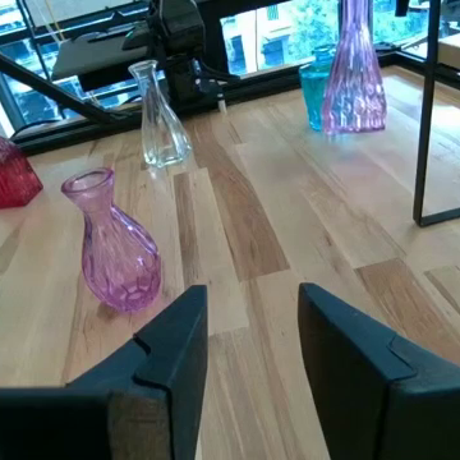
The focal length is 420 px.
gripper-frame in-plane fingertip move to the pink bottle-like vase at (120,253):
Left 8.0 cm / down 6.7 cm
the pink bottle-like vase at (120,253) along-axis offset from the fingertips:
18.4 cm
